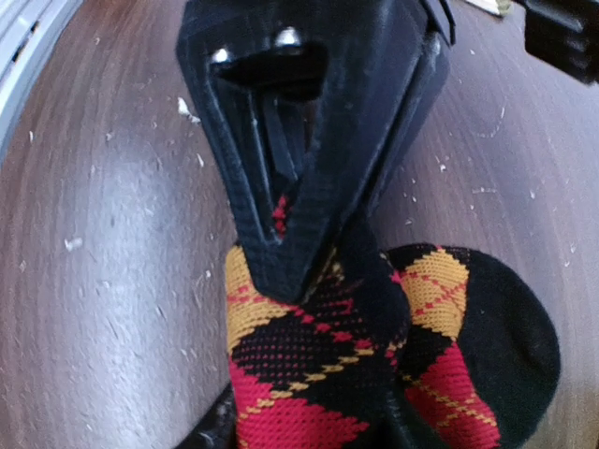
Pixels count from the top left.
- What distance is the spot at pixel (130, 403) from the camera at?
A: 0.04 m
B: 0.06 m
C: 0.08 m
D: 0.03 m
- C
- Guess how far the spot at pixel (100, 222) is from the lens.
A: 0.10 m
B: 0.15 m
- A
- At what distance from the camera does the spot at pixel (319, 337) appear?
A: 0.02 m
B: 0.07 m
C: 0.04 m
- B
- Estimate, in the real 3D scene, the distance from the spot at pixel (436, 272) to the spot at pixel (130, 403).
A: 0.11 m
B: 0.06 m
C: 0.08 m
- A
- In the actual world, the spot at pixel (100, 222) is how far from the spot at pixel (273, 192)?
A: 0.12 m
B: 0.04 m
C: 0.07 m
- C
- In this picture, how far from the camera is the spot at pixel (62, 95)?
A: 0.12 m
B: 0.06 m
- A
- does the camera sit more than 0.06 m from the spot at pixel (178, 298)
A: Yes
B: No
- A
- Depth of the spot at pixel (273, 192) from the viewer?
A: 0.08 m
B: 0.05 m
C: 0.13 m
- A
